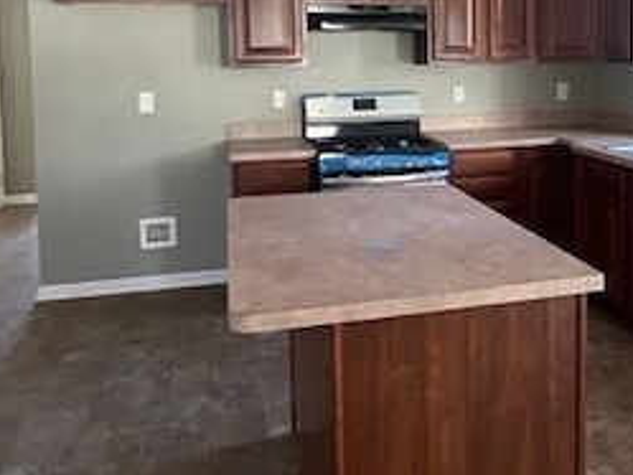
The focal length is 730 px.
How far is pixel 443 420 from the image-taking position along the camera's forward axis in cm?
170

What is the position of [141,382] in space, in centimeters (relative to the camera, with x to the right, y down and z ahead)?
(-73, 60, 343)

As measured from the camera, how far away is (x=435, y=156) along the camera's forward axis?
13.0 ft

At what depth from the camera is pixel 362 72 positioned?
4512 millimetres

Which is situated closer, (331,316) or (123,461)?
(331,316)

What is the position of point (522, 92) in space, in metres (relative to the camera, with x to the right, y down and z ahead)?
(1.39, -0.98, 4.72)

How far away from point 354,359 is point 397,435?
0.21 meters

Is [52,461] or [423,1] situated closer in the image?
[52,461]

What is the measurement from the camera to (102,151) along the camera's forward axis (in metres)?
4.42

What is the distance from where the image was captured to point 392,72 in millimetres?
4534

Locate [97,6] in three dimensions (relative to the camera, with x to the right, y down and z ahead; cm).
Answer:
(-123, -134, 421)

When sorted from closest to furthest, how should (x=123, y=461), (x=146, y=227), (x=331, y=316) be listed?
(x=331, y=316) → (x=123, y=461) → (x=146, y=227)

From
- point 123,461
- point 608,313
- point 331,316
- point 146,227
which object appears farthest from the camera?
point 146,227

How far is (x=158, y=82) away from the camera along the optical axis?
437 cm

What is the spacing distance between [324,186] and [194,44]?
123 cm

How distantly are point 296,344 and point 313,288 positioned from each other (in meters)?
0.81

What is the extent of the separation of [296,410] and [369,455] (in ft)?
3.03

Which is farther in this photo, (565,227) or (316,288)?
(565,227)

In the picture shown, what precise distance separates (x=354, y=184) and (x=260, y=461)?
5.32 ft

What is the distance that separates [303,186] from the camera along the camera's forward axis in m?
4.07

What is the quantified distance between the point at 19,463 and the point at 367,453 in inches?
65.0

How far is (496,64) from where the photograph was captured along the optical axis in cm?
462

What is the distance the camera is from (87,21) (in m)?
4.23
